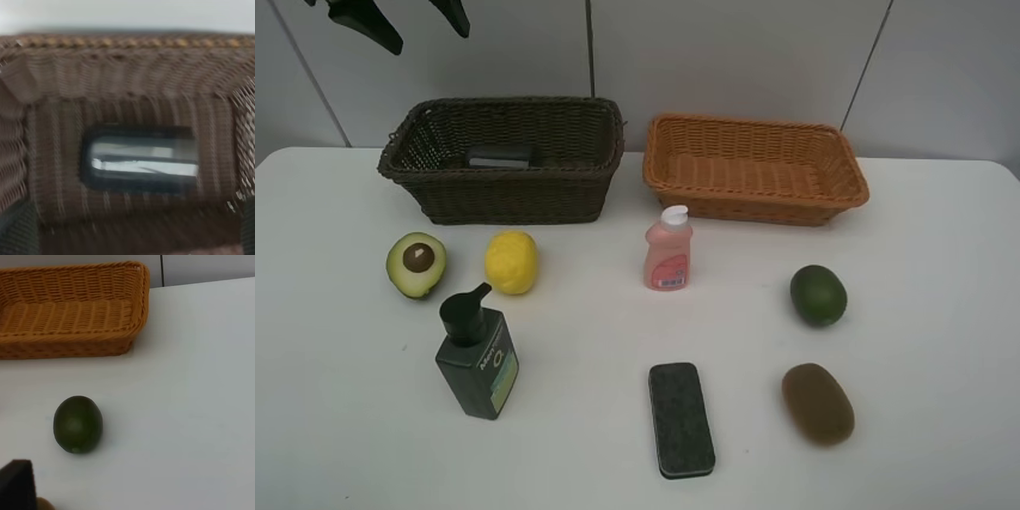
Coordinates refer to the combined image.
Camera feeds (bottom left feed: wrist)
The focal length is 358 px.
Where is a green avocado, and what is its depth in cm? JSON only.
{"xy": [77, 423], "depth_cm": 40.8}
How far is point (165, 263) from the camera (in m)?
0.655
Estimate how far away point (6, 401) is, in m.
0.508
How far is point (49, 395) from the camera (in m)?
0.510
